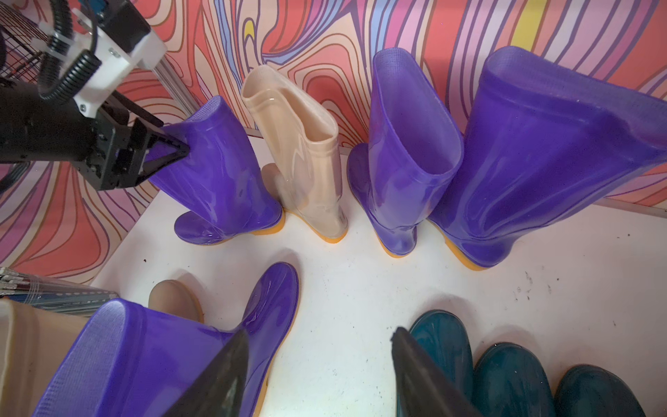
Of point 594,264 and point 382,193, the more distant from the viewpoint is point 594,264.
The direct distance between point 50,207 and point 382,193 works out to 68 centimetres.
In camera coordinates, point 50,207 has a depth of 49 centimetres.
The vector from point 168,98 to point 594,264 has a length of 97 centimetres.
